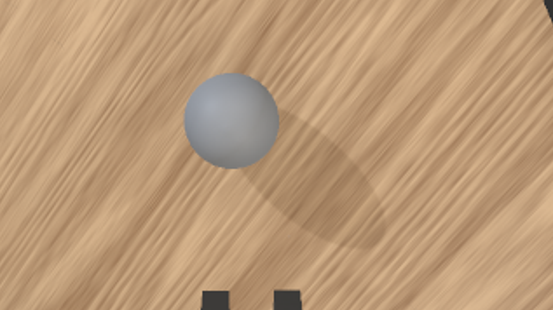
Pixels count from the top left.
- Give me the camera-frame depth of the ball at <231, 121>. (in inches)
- Roughly 9.0 inches.
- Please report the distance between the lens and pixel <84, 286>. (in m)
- Roughly 0.286 meters.
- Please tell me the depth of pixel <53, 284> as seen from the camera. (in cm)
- Roughly 28.6 centimeters.
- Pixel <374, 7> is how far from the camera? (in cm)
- Roughly 26.0 centimeters.
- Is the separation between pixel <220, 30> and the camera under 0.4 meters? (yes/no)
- Yes.
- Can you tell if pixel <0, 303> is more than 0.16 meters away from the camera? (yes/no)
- Yes.
